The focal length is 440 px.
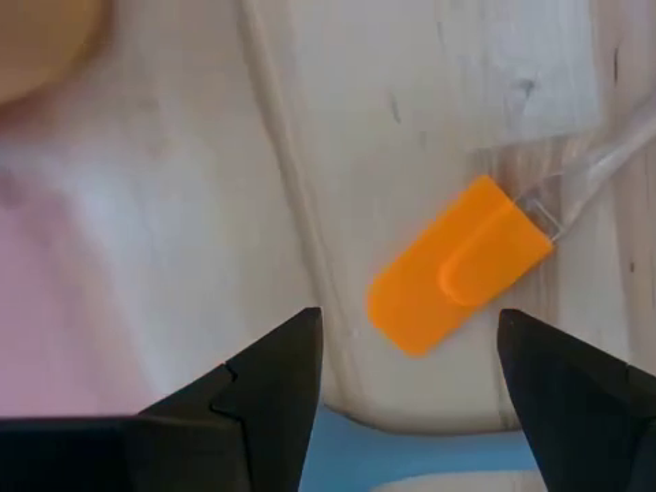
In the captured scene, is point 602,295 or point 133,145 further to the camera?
point 133,145

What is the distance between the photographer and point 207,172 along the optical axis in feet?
0.52

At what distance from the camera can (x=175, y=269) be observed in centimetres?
17.1

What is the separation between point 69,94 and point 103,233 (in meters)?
0.05

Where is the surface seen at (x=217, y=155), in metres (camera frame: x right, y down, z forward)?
(-0.037, -0.031, 0.156)

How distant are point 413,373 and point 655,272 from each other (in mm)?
84

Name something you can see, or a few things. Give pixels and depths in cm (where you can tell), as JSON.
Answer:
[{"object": "small orange spatula", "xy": [457, 267], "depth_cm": 13.5}, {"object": "clear handle", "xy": [641, 110]}]

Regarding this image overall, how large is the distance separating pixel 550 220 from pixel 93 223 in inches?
6.42

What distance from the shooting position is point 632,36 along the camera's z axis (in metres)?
0.12

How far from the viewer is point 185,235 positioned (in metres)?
0.17

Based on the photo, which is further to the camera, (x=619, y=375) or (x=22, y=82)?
(x=22, y=82)

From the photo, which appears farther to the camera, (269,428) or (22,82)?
(22,82)

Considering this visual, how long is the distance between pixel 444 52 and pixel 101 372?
179 mm

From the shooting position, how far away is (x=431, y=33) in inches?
5.11

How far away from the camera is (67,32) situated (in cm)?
14.9

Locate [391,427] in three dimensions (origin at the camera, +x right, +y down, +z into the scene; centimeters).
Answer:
(2.4, 6.7, 16.0)

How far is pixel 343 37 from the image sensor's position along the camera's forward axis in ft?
0.45

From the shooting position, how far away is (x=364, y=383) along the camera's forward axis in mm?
160
